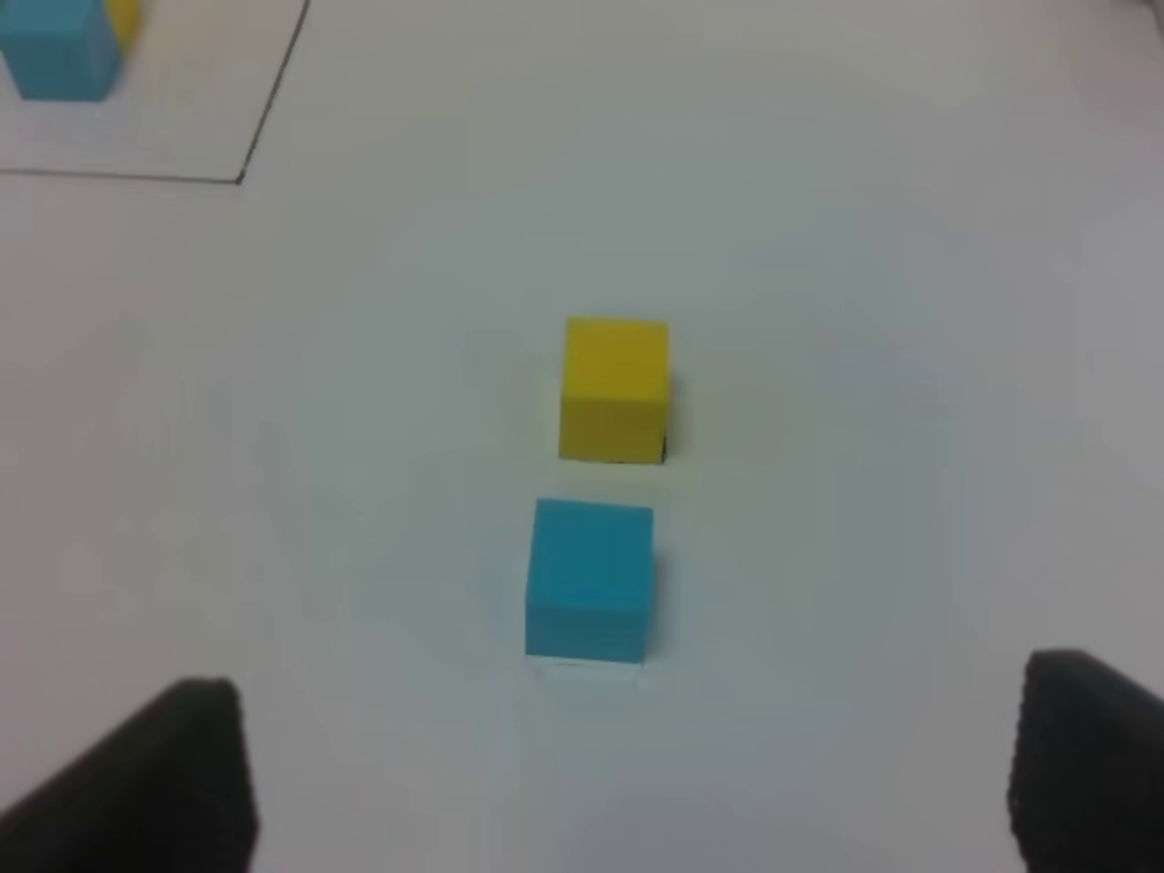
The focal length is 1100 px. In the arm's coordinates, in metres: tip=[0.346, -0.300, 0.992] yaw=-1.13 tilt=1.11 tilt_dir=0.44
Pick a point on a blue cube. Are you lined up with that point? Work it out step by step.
Blue cube: pixel (592, 579)
Where the gripper would land if lowered vertically: below the picture
Gap right in the picture ≈ 0.010 m
Gap up in the picture ≈ 0.149 m
Picture right, in the arm's axes = (cos(yaw), sin(yaw)) = (cos(-1.13), sin(-1.13)) = (0.427, -0.904)
Picture up, in the arm's axes = (-sin(yaw), cos(yaw)) = (0.904, 0.427)
Move = gap right × picture right + gap up × picture up = 0.010 × (0.427, -0.904) + 0.149 × (0.904, 0.427) = (0.139, 0.055) m
New position = tip + move = (0.346, -0.300) + (0.139, 0.055) = (0.485, -0.245) m
Distance to move = √(0.139² + 0.055²) = 0.149 m
Lined up (within 0.02 m)? 0.149 ≥ 0.02, so no
